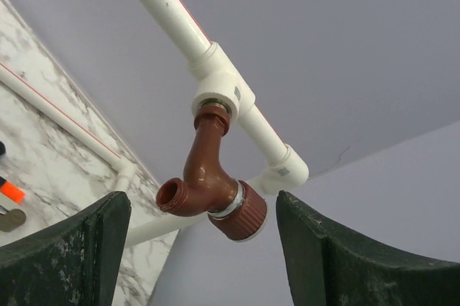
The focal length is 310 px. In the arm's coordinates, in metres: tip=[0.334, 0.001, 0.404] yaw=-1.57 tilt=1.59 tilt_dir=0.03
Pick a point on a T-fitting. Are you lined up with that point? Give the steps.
T-fitting: pixel (223, 93)
Where the gripper would land if lowered vertically: left of the picture
Offset right in the picture ≈ 0.020 m
Offset up in the picture ≈ 0.104 m
Picture right, in the arm's axes = (cos(yaw), sin(yaw)) = (cos(-1.57), sin(-1.57)) = (0.001, -1.000)
Picture up, in the arm's axes = (-sin(yaw), cos(yaw)) = (1.000, 0.001)
Move = offset right × picture right + offset up × picture up = 0.020 × (0.001, -1.000) + 0.104 × (1.000, 0.001) = (0.104, -0.020) m
Goal = tip + move = (0.334, 0.001) + (0.104, -0.020) = (0.438, -0.019) m
Distance to move = √(0.104² + (-0.020)²) = 0.106 m
Lined up (within 0.02 m)? 0.106 ≥ 0.02, so no
